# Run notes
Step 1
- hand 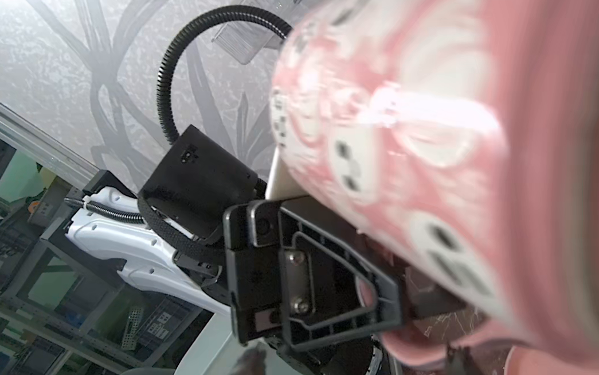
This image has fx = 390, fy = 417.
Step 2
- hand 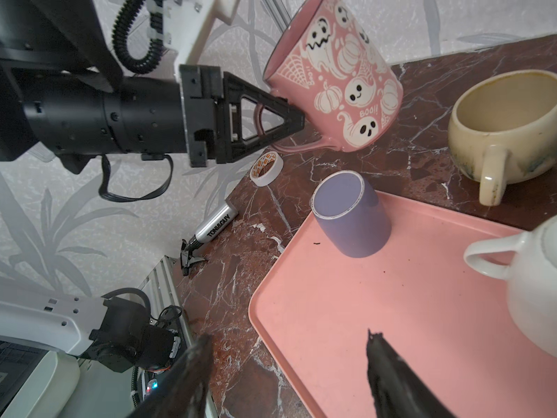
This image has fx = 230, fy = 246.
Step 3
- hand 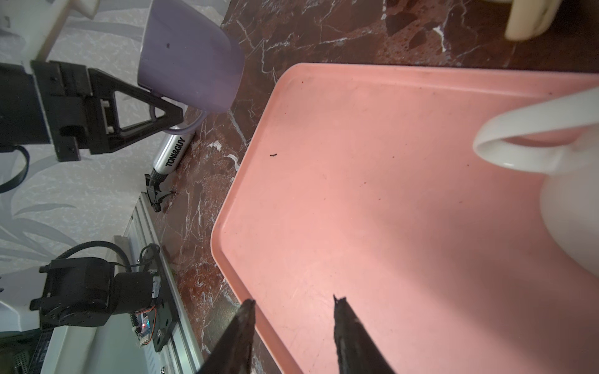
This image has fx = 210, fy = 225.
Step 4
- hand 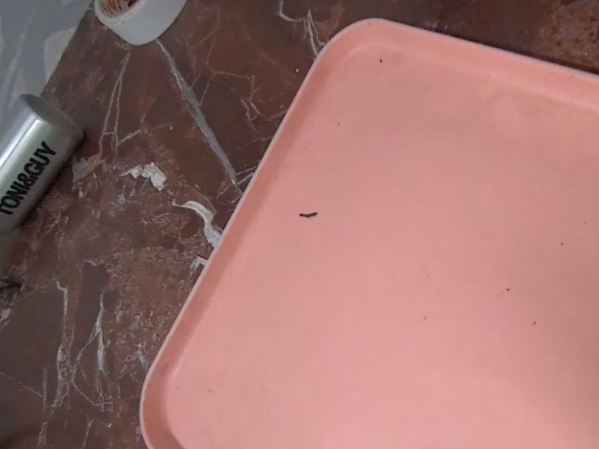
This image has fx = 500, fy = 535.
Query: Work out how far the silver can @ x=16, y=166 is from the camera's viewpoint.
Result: 47.3 cm
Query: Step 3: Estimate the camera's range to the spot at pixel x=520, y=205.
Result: 12.5 cm
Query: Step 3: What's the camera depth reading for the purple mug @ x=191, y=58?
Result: 18.5 cm
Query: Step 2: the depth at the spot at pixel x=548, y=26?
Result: 35.9 cm
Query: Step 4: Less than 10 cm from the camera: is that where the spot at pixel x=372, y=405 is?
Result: no
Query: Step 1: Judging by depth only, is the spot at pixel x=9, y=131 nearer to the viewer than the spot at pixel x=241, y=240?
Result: no
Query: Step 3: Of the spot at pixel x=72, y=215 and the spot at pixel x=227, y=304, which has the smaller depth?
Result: the spot at pixel x=227, y=304
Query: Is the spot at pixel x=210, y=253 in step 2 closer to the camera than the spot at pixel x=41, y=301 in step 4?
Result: no
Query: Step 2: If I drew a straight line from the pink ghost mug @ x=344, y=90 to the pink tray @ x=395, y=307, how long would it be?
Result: 22.6 cm
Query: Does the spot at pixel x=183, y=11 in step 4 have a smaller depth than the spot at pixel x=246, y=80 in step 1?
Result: yes
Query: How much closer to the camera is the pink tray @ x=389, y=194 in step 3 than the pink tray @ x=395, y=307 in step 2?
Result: 9.2 cm
